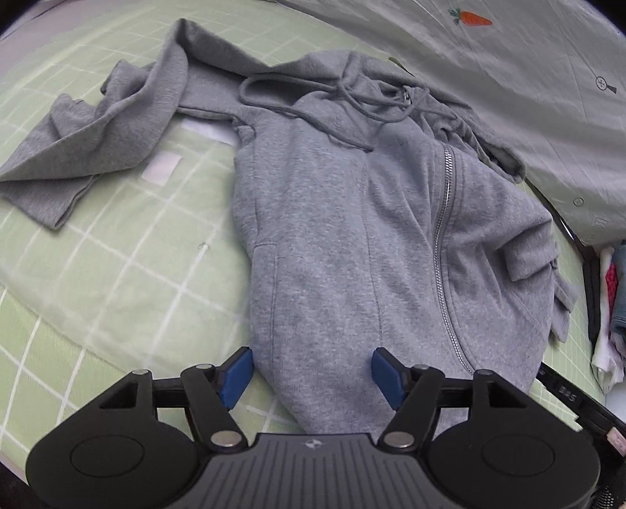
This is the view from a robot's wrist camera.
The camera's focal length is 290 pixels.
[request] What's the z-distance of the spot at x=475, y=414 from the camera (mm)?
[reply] It's roughly 63 millimetres from the lens.
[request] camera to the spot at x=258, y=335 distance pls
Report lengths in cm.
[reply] The depth is 14.2 centimetres.
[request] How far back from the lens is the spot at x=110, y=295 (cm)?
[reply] I'd estimate 13.8 centimetres.
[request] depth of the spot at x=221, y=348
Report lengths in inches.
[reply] 6.1 inches or so.
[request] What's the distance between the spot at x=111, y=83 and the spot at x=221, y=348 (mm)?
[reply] Somewhere around 189 millimetres.
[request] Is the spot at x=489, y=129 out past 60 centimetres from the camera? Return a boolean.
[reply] false
